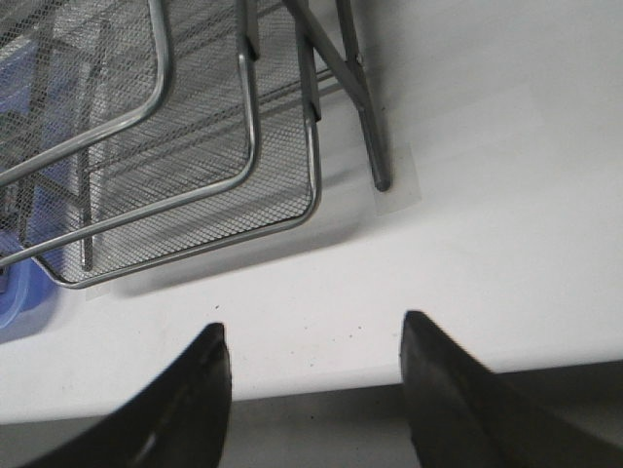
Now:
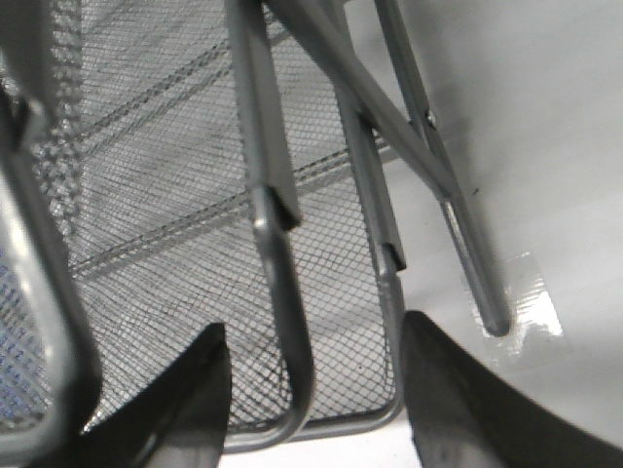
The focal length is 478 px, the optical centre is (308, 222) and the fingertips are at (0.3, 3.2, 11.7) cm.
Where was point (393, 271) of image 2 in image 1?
[314, 121]
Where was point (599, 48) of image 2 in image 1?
[464, 24]
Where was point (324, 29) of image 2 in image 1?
out of view
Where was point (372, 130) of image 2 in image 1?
[313, 48]
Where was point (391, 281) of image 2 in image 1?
[312, 127]
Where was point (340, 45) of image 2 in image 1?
out of view
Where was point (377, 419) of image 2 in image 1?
[300, 218]
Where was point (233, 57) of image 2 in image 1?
out of view
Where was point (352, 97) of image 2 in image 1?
[302, 25]
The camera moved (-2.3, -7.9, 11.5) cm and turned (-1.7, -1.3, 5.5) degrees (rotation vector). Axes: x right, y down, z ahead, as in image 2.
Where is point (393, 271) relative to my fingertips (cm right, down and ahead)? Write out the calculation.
Same point in image 1: (314, 121)
Lens distortion: small
Corrected for the turn = (314, 121) rotated by (1.7, 1.3, -5.5) degrees = (314, 105)
Disparity in y = 105 - 271 = -166 px
Pixels from centre = 105 - 222 = -117 px
Depth = (focal length * move down - pixels from centre * move ahead) / disparity = (478 * (-7.9) - (-117) * 11.5) / (-166) = (-3776.2 - (-1345.5)) / (-166) = -2430.7 / (-166) = 14.6 cm
Right of the camera = (x - centre x) * depth / focal length = (393 - 308) * 14.6 / 478 = 2.6 cm
Down from the camera = (y - centre y) * depth / focal length = (271 - 222) * 14.6 / 478 = 1.5 cm
From the fingertips = (right, down, depth) - fingertips = (2.6, 1.5, 14.6) - (0.3, 3.2, 11.7) = (2.3, -1.7, 2.9) cm
Would closing now pinch that exact spot? no
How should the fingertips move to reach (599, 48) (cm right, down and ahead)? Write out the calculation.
Same point in image 1: (464, 24)
Lens distortion: small
Corrected for the turn = (464, 24) rotated by (1.7, 1.3, -5.5) degrees = (457, -9)
Disparity in x = 457 - 599 = -142 px
Pixels from centre = 457 - 308 = 149 px
Depth = (focal length * move right - pixels from centre * move ahead) / disparity = (478 * (-2.3) - 149 * 11.5) / (-142) = (-1099.4 - 1713.5) / (-142) = -2812.9 / (-142) = 19.8 cm
Right of the camera: about 11.9 cm
Down from the camera: about -7.1 cm
From the fingertips = (right, down, depth) - fingertips = (11.9, -7.1, 19.8) - (0.3, 3.2, 11.7) = (11.6, -10.3, 8.1) cm
Would closing now pinch that exact spot? no
